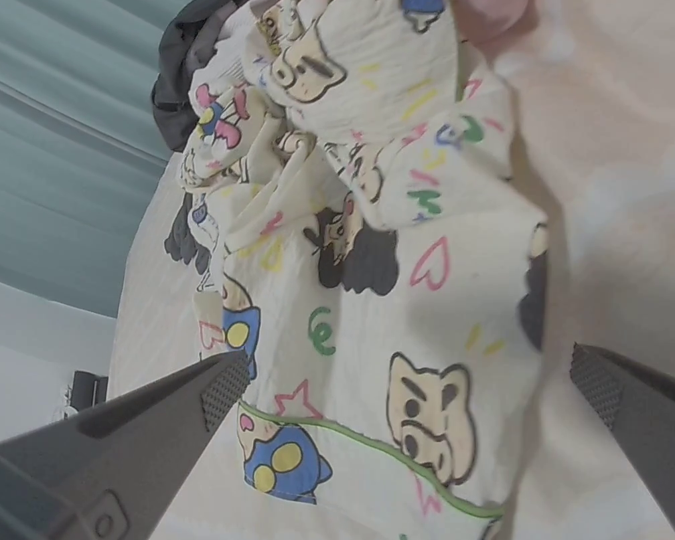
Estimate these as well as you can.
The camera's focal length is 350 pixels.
Operator: For the surface at [414, 194] and the surface at [84, 151], whose distance to the camera is larger?
Robot: surface at [84, 151]
Operator: Calculate the distance from the surface at [548, 480] to the surface at [532, 154]. Answer in millimetres. Number only.
Robot: 102
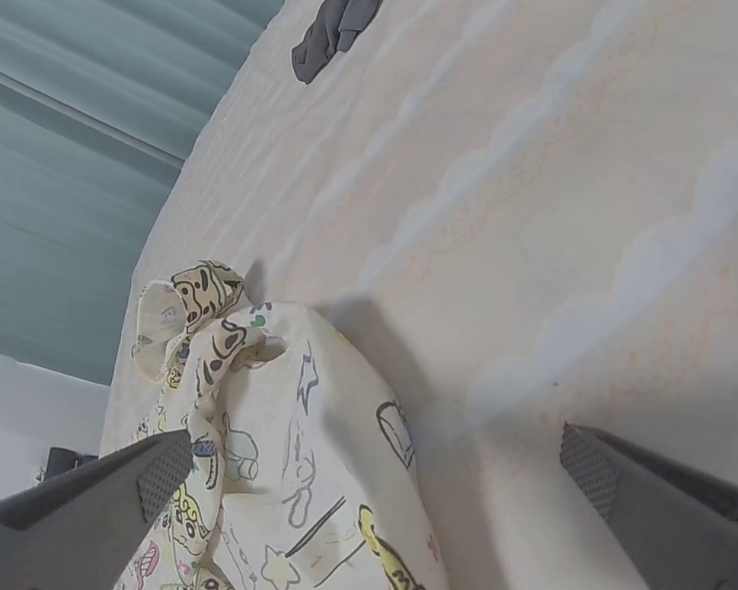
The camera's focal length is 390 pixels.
Operator: For the surface at [16, 229] and the surface at [583, 330], whose distance to the camera is larger?
Robot: surface at [16, 229]
Operator: Calculate the distance from the surface at [583, 330] to the surface at [701, 76]. Answer in millimetres. Number only.
Robot: 80
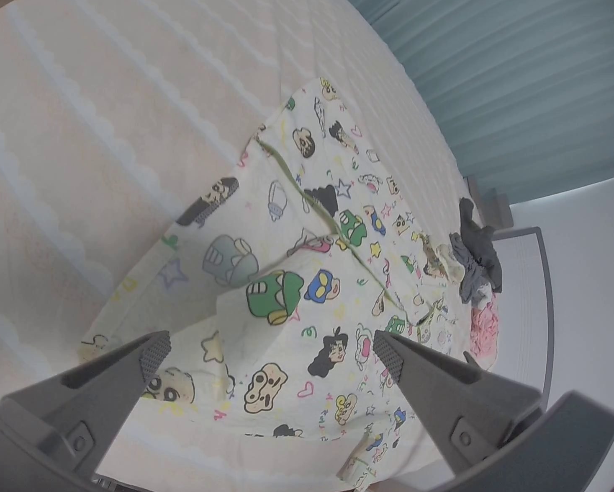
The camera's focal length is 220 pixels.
Operator: For the surface at [184, 183] and the surface at [407, 113], whose distance to the camera is larger?
Robot: surface at [407, 113]
Operator: Calculate the distance from the surface at [440, 162] to the surface at [244, 392]. Answer in millimetres. Number only.
Robot: 964
